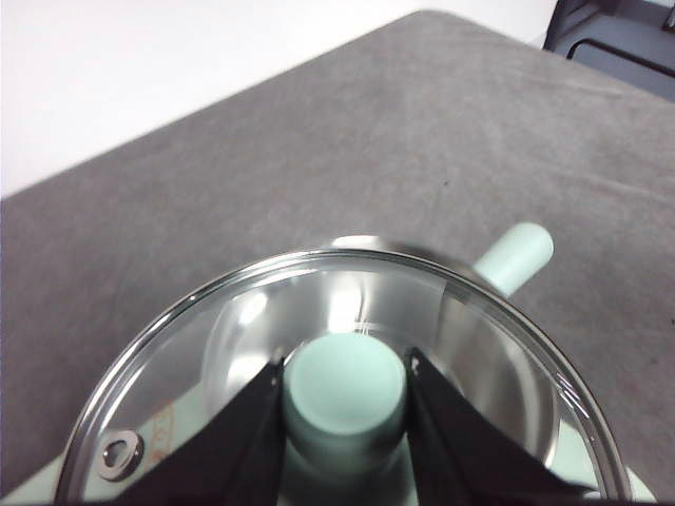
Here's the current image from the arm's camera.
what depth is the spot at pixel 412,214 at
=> Close to 19.0 inches.
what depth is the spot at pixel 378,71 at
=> Close to 26.0 inches.
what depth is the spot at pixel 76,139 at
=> Close to 19.1 inches.
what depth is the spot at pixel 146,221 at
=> Close to 17.7 inches.
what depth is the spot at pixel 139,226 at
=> Close to 17.6 inches.
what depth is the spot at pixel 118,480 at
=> Close to 5.3 inches.
